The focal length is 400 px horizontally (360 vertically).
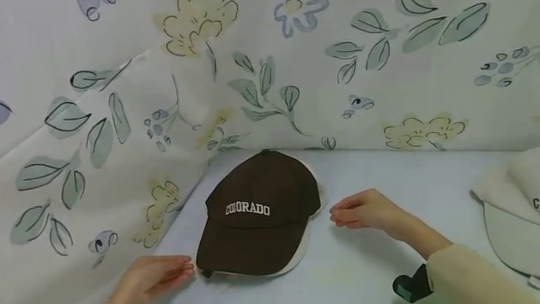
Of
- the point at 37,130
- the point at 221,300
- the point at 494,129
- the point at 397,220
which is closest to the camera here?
the point at 37,130

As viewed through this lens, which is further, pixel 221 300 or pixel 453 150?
pixel 453 150

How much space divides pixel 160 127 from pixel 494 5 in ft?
1.688

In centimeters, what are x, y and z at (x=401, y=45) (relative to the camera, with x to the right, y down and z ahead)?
(18.7, -16.9, 56.1)

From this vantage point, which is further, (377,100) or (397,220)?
(377,100)

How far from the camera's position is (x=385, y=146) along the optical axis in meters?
0.740

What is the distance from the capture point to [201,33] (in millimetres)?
574

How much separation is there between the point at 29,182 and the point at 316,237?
1.288 feet

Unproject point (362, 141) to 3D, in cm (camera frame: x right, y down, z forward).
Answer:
(17.3, -2.2, 74.7)

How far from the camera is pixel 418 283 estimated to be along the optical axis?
1.506 ft

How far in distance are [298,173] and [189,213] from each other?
0.234 meters

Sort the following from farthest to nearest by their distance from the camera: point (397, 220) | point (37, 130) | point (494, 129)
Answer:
1. point (494, 129)
2. point (397, 220)
3. point (37, 130)

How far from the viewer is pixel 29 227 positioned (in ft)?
1.426

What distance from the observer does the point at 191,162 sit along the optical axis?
76.0 cm

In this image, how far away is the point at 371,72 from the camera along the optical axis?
1.994 feet

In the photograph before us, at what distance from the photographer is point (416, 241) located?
1.512 ft

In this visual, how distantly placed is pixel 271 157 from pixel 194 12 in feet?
0.887

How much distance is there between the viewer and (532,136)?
0.639m

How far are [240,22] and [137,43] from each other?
15.5cm

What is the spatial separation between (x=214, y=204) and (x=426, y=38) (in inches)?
17.03

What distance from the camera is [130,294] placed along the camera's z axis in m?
0.473

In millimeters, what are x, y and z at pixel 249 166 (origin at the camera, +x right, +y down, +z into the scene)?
(-34, 25, 660)

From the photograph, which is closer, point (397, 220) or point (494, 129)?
point (397, 220)
